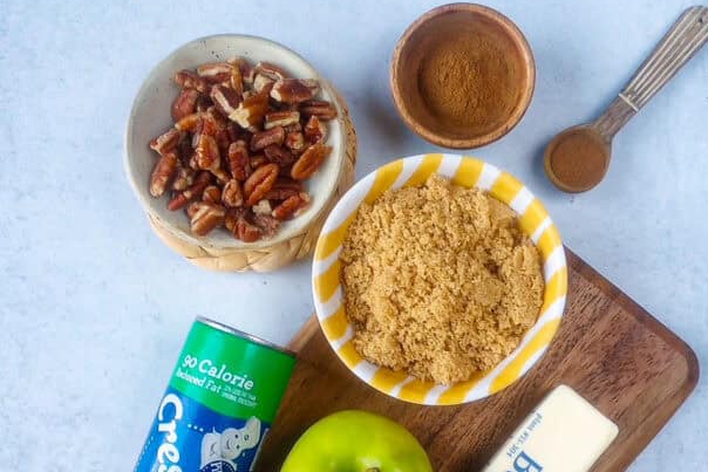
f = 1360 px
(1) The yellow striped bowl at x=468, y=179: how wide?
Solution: Somewhere near 0.103 metres.
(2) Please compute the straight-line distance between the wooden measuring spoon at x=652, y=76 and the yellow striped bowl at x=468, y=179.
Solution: Estimated: 0.111 metres.
